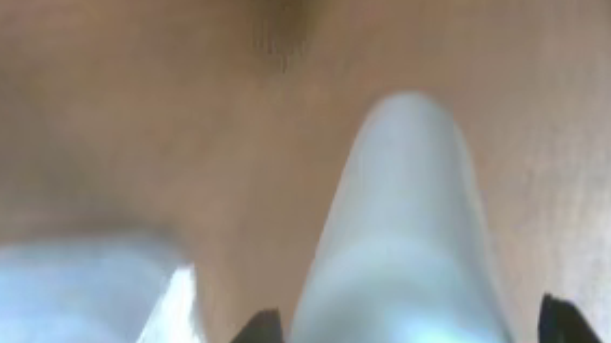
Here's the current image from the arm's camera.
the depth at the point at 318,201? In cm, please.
It's about 25.1cm away.
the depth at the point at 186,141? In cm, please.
It's about 24.6cm away.
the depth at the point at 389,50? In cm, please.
It's about 22.7cm away.
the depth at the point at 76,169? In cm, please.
It's about 25.4cm away.
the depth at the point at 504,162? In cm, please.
It's about 23.7cm away.
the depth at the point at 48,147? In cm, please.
It's about 25.3cm away.
